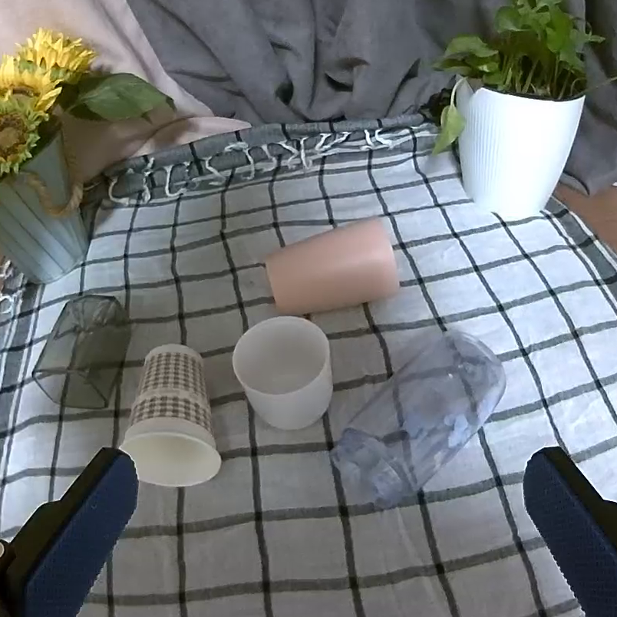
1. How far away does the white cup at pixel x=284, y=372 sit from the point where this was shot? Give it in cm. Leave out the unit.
32.5
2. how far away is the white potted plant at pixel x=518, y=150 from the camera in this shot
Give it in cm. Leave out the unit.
44.0
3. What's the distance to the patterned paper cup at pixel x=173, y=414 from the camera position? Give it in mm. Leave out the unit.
309
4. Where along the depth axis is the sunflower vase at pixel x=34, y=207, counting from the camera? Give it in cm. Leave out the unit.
43.1
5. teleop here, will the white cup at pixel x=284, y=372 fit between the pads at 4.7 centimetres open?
No
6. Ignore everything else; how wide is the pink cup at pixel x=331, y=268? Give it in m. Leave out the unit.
0.069
